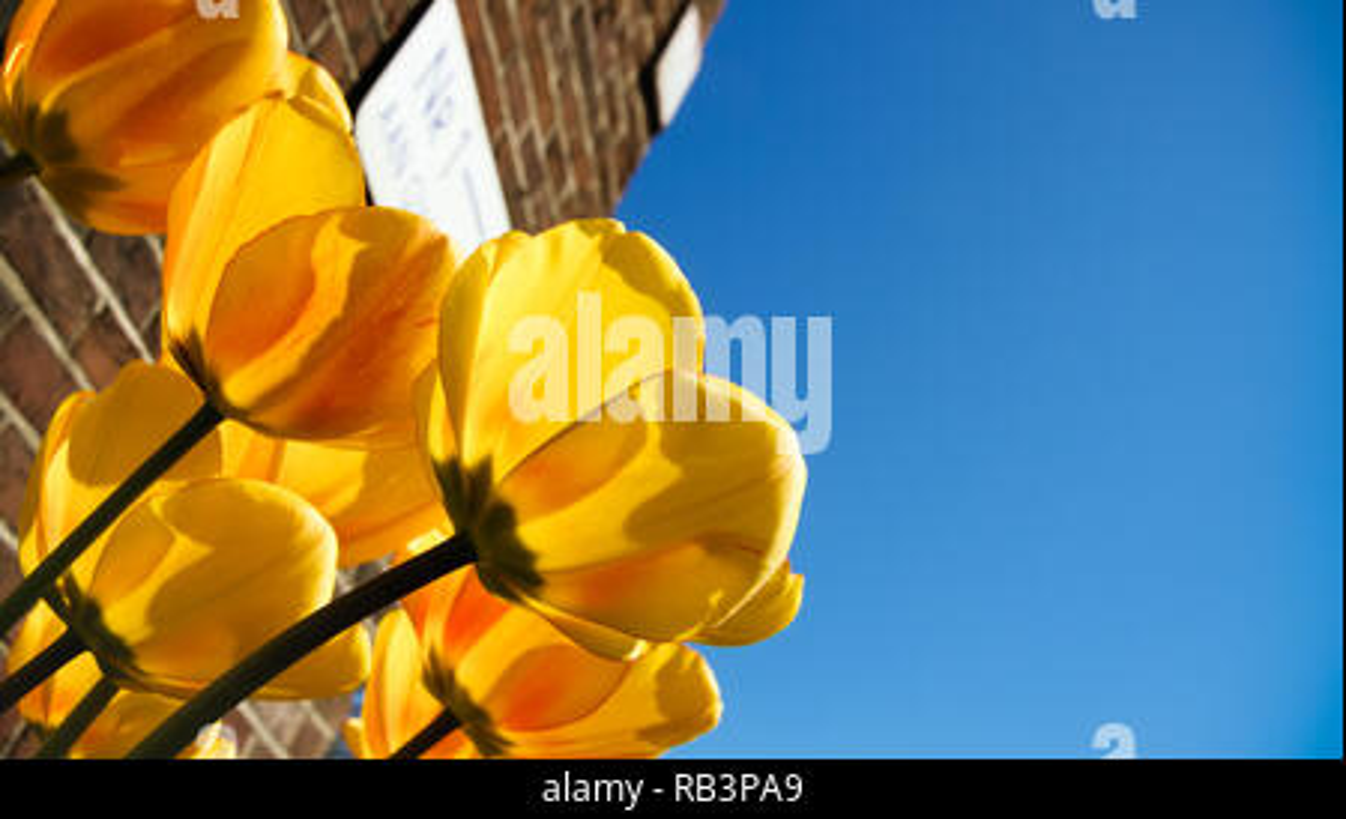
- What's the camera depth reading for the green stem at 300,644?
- Roughly 24.9 cm
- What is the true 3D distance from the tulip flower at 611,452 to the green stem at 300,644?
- Roughly 6.4 cm
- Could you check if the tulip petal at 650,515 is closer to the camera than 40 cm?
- Yes
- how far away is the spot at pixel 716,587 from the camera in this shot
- Roughly 24.4 cm
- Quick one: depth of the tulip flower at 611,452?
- Roughly 24.0 cm
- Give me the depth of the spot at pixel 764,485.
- Roughly 24.1 cm
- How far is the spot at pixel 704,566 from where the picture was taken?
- Roughly 24.3 cm
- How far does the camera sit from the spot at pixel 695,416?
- Roughly 23.9 cm
